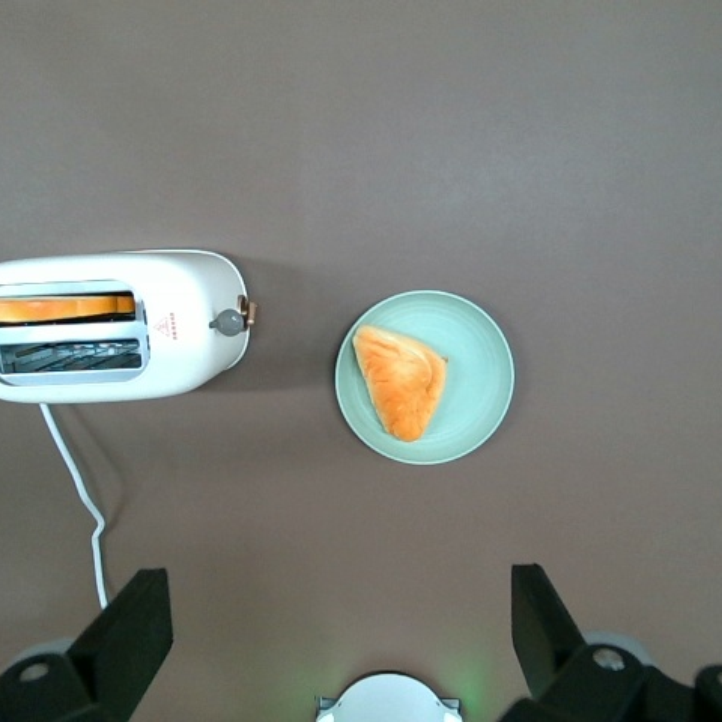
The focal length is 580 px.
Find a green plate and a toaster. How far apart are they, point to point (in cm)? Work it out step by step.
Green plate: pixel (452, 324), depth ≈ 64.9 cm
Toaster: pixel (127, 324), depth ≈ 50.4 cm
Offset across the image ≈ 30.1 cm
Depth offset = 64.9 - 50.4 = 14.5 cm
Straight-line distance = √(offset across the image² + depth offset²) = √(30.1² + 14.5²) = 33.4 cm
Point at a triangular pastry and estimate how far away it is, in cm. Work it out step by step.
Position in the image: (403, 372)
Edge pixels: (359, 367), (438, 404)
Span in pixels = √((438 - 359)² + (404 - 367)²) = 87 px
Physical span ≈ 9.8 cm
Distance from the camera = focal length · physical span / span in pixels = 580 · 9.8 / 87 = 65.3 cm
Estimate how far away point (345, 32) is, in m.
0.604
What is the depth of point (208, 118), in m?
0.620
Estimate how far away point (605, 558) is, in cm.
70.6
